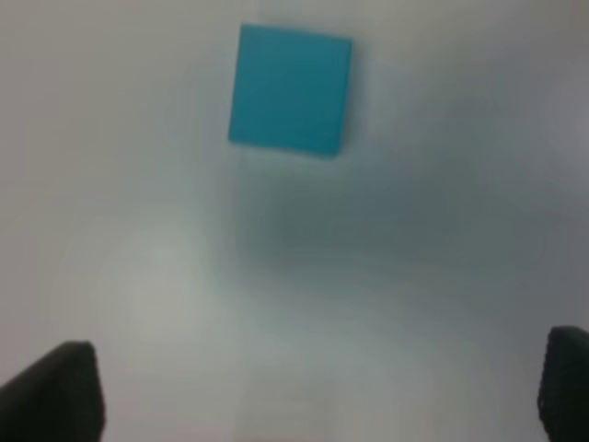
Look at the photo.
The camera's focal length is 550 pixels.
* **sensor-to-spot at (250, 124) distance:** 0.19 meters
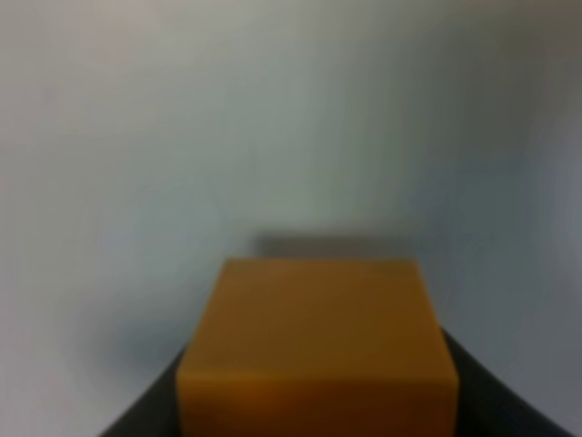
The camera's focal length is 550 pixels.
* **sensor-to-spot at (441, 192) distance:** 0.12 meters
